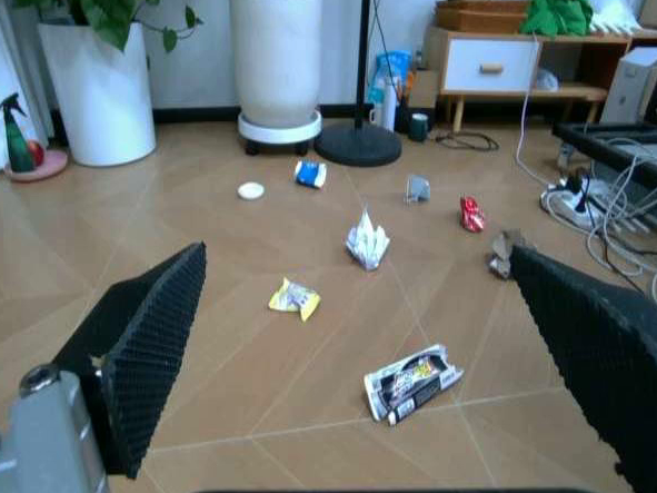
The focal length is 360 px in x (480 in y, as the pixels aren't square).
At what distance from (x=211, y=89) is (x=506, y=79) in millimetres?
1562

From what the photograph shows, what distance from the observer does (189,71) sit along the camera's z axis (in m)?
1.881

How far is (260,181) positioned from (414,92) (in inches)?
36.00

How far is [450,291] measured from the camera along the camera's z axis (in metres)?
0.963

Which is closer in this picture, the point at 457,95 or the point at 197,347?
the point at 197,347

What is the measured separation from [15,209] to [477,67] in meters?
2.029

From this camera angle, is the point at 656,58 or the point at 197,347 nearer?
the point at 197,347

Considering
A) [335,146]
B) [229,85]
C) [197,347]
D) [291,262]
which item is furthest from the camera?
[229,85]

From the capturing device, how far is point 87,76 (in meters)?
1.339

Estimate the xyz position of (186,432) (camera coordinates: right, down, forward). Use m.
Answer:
(-0.259, 0.253, 0.638)

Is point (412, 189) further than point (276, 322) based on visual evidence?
Yes

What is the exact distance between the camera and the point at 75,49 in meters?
1.299

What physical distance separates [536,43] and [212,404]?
77.58 inches

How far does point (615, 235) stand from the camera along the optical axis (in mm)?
1202

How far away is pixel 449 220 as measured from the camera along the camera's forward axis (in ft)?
4.101

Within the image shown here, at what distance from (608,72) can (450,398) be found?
6.732 feet

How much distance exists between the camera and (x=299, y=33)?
4.679 ft

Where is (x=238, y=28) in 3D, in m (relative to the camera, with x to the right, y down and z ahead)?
(-0.371, -0.672, 1.449)

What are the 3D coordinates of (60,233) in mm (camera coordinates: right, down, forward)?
(-849, -32, 1096)

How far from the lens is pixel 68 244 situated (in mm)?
1057

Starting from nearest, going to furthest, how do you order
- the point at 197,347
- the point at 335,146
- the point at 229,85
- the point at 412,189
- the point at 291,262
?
1. the point at 197,347
2. the point at 291,262
3. the point at 412,189
4. the point at 335,146
5. the point at 229,85

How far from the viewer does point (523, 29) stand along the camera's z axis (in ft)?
6.062

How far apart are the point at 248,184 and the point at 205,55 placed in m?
0.850
